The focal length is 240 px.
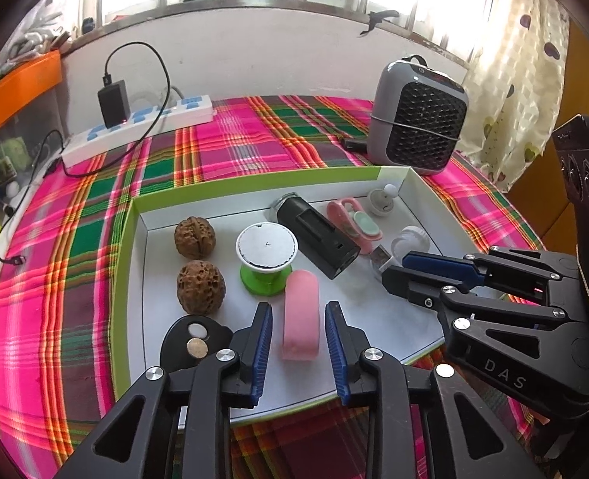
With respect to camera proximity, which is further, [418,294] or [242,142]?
[242,142]

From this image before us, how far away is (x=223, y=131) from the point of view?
28.3cm

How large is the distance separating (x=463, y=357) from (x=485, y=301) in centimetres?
3.0

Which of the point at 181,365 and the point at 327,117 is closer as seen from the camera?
the point at 181,365

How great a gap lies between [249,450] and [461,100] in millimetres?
346

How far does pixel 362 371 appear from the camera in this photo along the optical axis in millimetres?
70

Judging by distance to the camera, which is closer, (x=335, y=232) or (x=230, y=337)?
(x=230, y=337)

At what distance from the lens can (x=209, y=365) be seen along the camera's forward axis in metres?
0.071

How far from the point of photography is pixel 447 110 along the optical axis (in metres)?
0.189

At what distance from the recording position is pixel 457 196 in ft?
0.821

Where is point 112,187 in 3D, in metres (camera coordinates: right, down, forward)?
(-0.196, -0.058, 0.198)

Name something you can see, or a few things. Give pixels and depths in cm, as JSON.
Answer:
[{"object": "plaid tablecloth", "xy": [240, 139], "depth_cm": 27.2}, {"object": "pink case", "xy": [301, 314], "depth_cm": 10.6}, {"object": "shallow white tray", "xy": [418, 189], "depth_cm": 19.7}]

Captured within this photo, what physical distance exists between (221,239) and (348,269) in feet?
0.305

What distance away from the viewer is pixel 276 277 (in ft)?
0.468

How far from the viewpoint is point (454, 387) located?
5.2 cm

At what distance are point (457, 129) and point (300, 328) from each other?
0.883ft

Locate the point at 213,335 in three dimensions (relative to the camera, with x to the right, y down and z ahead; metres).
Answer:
(-0.041, 0.048, 0.110)

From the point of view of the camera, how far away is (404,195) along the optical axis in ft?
0.710
